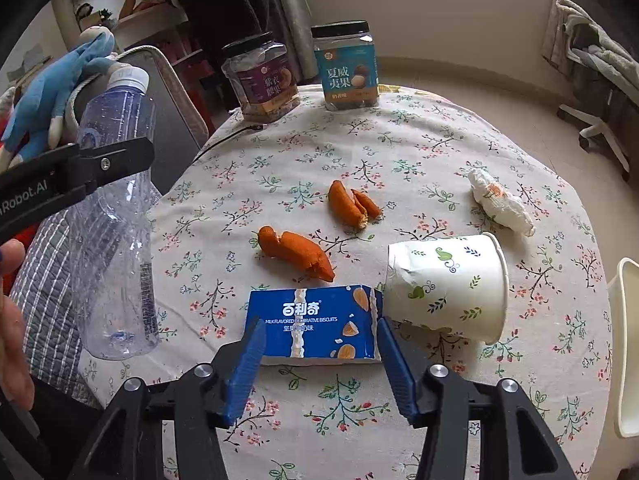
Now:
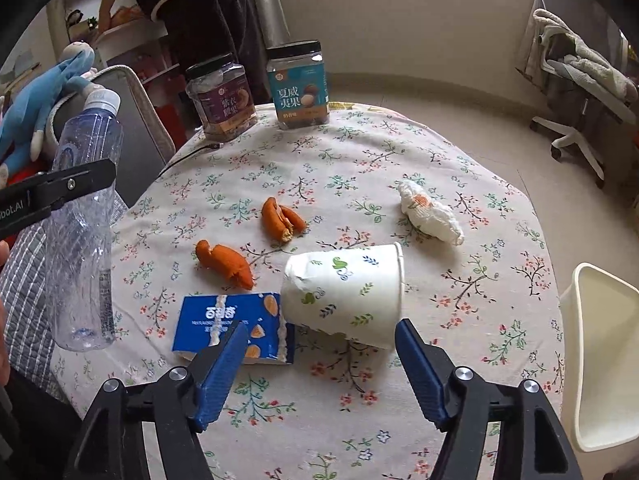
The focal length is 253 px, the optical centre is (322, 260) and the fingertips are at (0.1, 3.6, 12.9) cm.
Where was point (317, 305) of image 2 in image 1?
[426, 299]
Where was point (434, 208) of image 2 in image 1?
[508, 198]
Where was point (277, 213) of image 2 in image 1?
[350, 197]
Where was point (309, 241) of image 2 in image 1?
[385, 228]
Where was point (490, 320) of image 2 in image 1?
[557, 310]
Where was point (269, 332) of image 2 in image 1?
[363, 329]
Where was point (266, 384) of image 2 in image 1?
[357, 385]
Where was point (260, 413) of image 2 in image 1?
[351, 418]
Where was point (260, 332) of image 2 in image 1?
[353, 330]
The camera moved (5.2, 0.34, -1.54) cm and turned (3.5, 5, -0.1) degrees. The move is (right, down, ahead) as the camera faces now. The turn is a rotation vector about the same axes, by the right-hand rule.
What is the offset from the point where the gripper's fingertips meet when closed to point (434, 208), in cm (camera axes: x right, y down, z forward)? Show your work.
In image 1: (508, 198)
Lens distortion: too large to triangulate
Depth by eye ~ 21.4 cm
Right of the camera ~ 10.3 cm
Down from the camera ~ -4.8 cm
Offset = (right, down, depth) - fingertips = (10.3, -4.8, 21.4) - (0.1, 3.6, 12.9) = (10.2, -8.4, 8.5) cm
Would the fingertips close on that exact spot? no
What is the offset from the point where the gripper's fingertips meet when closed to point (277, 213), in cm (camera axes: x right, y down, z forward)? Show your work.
In image 1: (350, 197)
Lens distortion: small
Without the rotation = (350, 197) rotated by (-3.5, -5, 0.1) degrees = (328, 214)
Disparity in x = 328 - 277 = 51 px
Pixels from centre = 328 - 322 = 6 px
Depth = (focal length * move right - pixels from centre * move ahead) / disparity = (253 * 5.2 - 6 * (-1.54)) / 51 = (1315.6 - (-9.24)) / 51 = 1324.84 / 51 = 26.0 cm
Right of the camera ~ -4.8 cm
Down from the camera ~ -5.0 cm
Offset = (right, down, depth) - fingertips = (-4.8, -5.0, 26.0) - (0.1, 3.6, 12.9) = (-4.9, -8.6, 13.1) cm
Would the fingertips close on that exact spot? no
